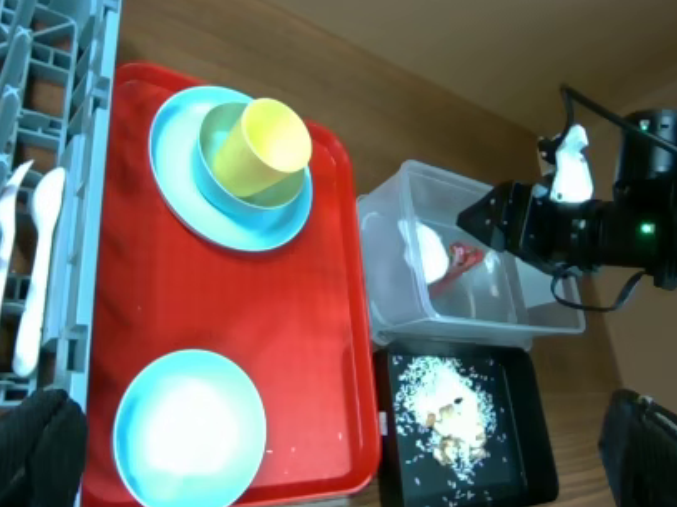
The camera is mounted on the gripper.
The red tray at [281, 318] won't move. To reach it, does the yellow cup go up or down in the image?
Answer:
down
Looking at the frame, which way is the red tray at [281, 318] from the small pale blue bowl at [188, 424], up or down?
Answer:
up
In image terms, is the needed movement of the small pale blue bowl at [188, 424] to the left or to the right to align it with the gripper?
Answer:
right
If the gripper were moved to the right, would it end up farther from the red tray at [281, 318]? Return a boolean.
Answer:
true
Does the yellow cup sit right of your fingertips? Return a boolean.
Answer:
false
